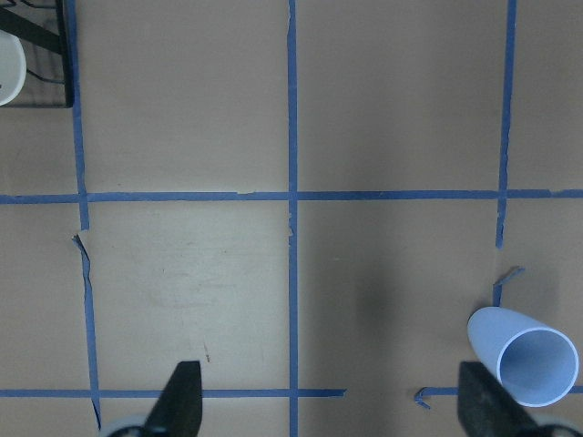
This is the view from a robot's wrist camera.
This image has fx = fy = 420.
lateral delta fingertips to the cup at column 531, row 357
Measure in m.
Right: 0.242 m
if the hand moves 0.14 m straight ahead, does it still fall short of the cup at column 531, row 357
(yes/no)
Yes
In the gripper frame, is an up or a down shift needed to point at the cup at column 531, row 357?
Down
